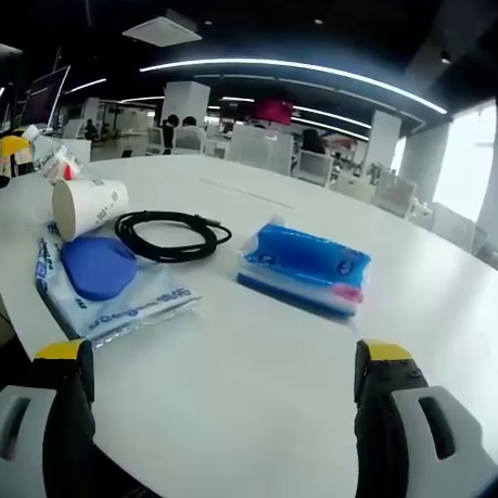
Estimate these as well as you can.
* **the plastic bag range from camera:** 15.0 cm
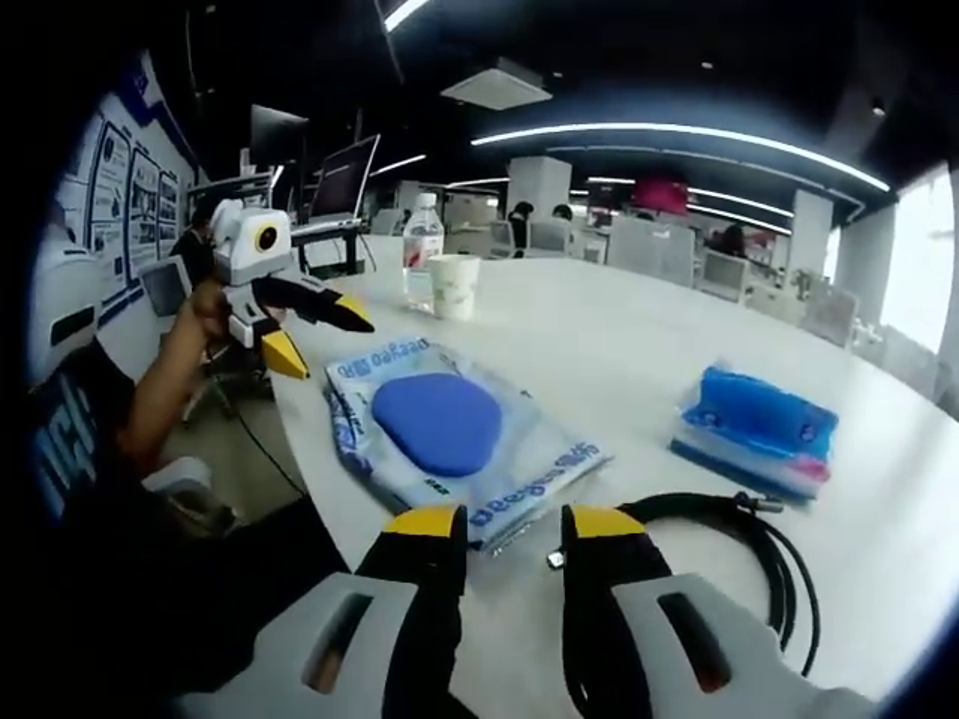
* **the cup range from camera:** 40.4 cm
